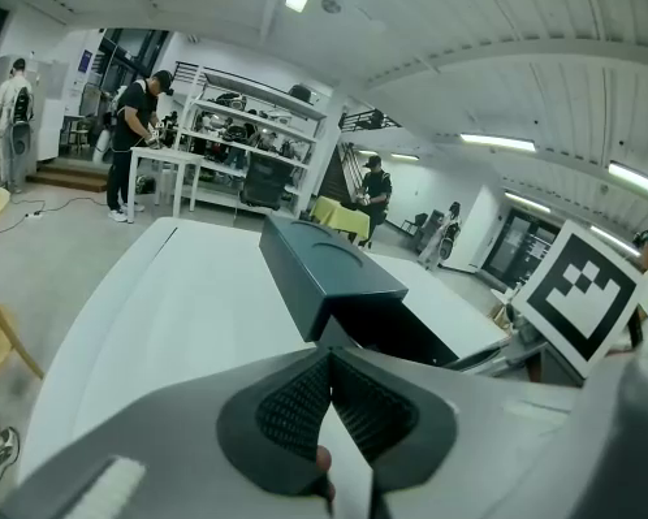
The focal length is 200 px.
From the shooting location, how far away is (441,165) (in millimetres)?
4535

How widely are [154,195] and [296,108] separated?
252.2 cm

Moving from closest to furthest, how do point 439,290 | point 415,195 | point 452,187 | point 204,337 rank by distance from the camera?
point 204,337 → point 439,290 → point 452,187 → point 415,195

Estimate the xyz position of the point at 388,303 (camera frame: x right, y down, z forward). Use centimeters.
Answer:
(8.8, 6.1, 25.8)

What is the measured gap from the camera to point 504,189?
4015mm

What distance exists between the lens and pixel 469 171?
3.958 metres

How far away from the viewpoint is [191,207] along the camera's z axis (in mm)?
2297

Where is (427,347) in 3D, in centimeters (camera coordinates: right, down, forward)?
(13.2, 11.5, 22.2)

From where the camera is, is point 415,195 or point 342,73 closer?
point 342,73

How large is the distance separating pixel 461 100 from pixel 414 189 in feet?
10.754

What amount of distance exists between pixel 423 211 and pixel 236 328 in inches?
230.44

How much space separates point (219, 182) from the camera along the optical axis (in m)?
3.095

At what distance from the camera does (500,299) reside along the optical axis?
50.74 inches

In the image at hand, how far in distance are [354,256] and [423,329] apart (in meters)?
0.153

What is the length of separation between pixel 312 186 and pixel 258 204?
137.6cm

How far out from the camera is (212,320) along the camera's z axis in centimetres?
19.8

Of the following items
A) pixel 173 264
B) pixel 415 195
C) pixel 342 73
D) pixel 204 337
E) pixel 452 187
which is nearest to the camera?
pixel 204 337

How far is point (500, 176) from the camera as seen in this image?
3723 millimetres

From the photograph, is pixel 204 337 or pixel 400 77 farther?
pixel 400 77

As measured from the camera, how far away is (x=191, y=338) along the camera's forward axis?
167 mm

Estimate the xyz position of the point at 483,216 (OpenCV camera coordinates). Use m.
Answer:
(4.221, -1.123, 4.244)

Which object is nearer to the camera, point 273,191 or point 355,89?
point 273,191

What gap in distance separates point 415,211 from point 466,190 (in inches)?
60.45
